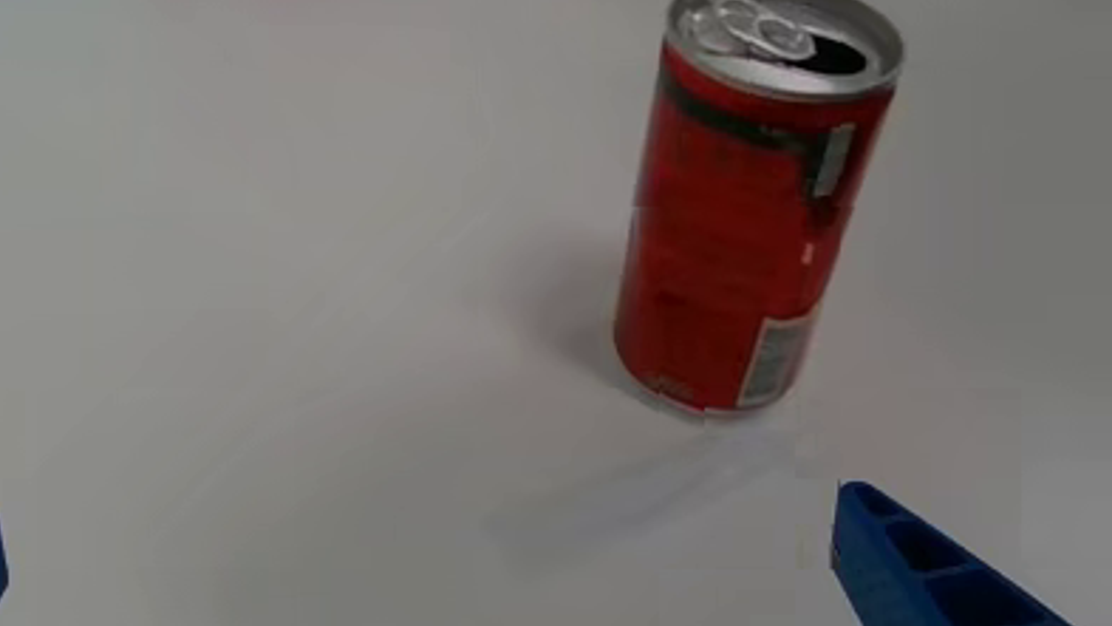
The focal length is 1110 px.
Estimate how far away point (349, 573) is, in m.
0.253
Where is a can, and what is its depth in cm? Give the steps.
Pixel: (759, 134)
Opposite edges: (641, 175), (850, 214)
Span in the image = √((850 − 641)² + (214 − 175)²) = 213 px
Physical span ≈ 4.8 cm
Depth = focal length × physical span ÷ span in the image = 1110 × 4.8 ÷ 213 = 25.0 cm
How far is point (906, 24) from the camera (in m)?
0.458
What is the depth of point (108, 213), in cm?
35.6
